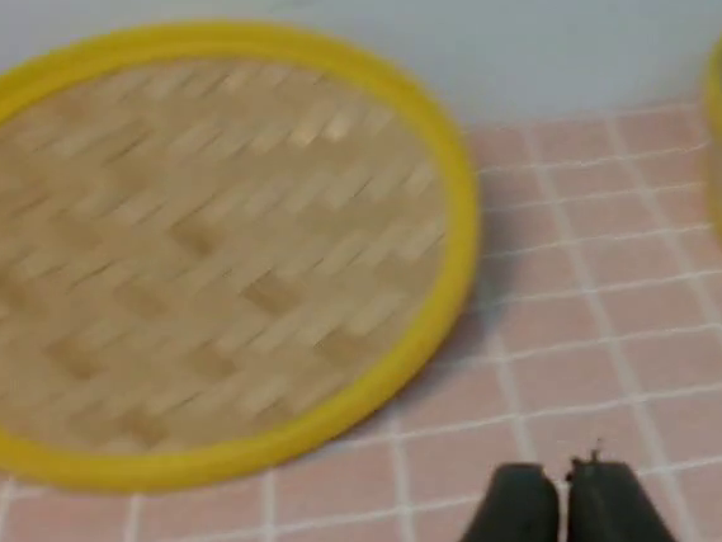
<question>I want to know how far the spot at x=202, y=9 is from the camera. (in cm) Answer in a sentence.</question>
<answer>The camera sees the spot at x=202, y=9 at a depth of 59.8 cm.</answer>
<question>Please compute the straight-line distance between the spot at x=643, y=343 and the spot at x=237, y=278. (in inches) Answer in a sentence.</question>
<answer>The spot at x=643, y=343 and the spot at x=237, y=278 sit about 6.7 in from each other.</answer>
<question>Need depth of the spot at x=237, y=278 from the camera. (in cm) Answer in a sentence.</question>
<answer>In this image, the depth of the spot at x=237, y=278 is roughly 49.3 cm.</answer>
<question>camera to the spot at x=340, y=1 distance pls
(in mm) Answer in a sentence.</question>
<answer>The estimated depth of the spot at x=340, y=1 from the camera is 597 mm.</answer>
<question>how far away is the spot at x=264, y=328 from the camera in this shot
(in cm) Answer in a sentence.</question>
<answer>Measured from the camera, the spot at x=264, y=328 is 47.4 cm away.</answer>
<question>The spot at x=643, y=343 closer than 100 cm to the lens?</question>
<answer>yes</answer>
